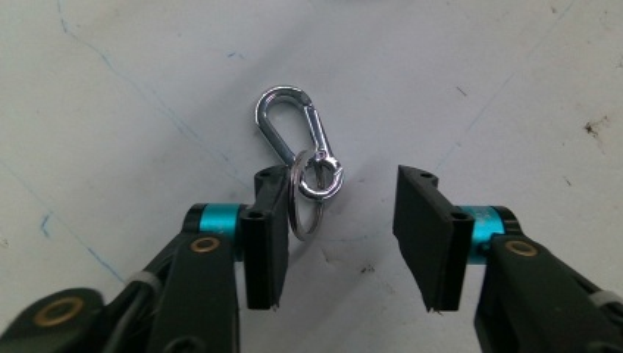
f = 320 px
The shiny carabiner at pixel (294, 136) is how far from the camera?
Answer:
12.6cm
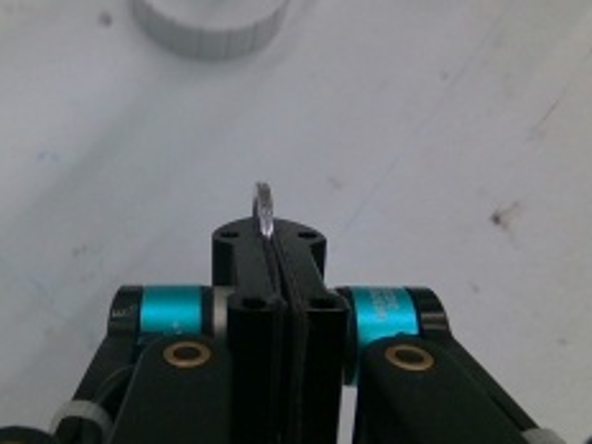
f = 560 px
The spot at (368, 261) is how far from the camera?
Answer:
18.5cm
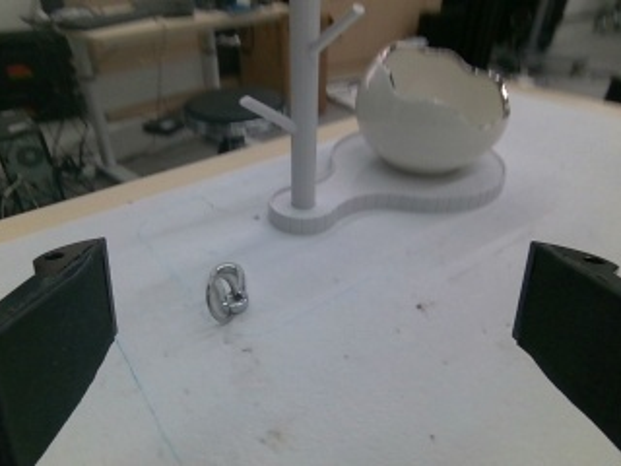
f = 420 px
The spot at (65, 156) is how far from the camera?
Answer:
180.1cm
